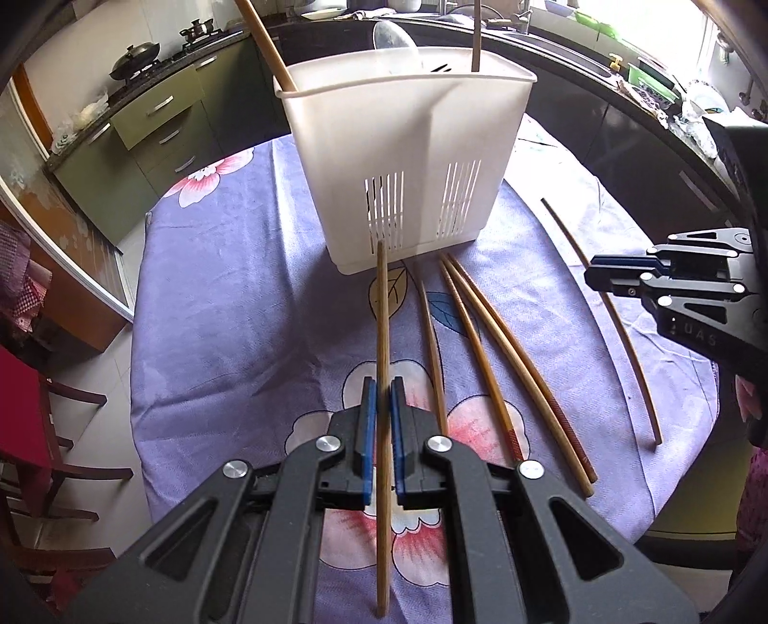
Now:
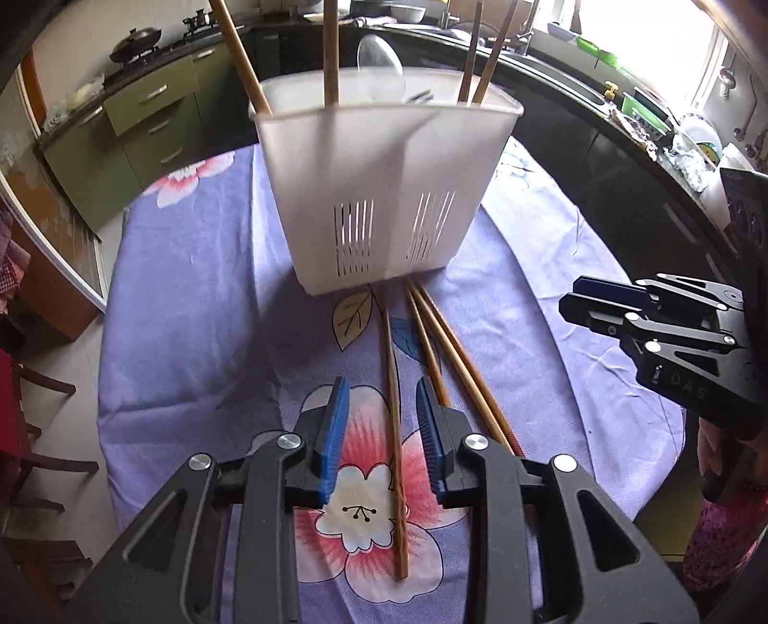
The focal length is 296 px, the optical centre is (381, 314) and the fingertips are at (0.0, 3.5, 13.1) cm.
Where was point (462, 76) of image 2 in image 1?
[472, 53]
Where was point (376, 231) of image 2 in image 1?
[407, 204]
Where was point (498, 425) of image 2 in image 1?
[542, 393]
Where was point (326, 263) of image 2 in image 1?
[359, 240]
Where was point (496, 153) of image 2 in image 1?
[515, 121]
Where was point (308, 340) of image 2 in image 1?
[346, 319]
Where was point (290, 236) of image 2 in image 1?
[323, 213]
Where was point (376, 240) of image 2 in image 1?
[407, 214]
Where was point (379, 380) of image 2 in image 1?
[420, 354]
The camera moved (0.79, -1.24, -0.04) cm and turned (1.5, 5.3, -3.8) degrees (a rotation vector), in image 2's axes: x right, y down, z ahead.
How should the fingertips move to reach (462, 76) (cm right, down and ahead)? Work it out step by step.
Match in image 1: (472, 53)
Lens distortion: too large to triangulate
Estimated depth ≈ 14.5 cm
Right of the camera ≈ 5.5 cm
Down from the camera ≈ -16.0 cm
From the fingertips = (right, down, depth) - fingertips = (5.5, -16.0, 14.5) - (0.0, 3.5, 13.1) = (5.5, -19.5, 1.4) cm
Between the fingers? no
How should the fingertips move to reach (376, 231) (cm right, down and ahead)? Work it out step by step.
Match in image 1: (407, 204)
Lens distortion: too large to triangulate
Estimated depth ≈ 18.7 cm
Right of the camera ≈ -0.3 cm
Down from the camera ≈ -5.4 cm
From the fingertips = (right, down, depth) - fingertips = (-0.3, -5.4, 18.7) - (0.0, 3.5, 13.1) = (-0.3, -8.9, 5.6) cm
Between the fingers? no
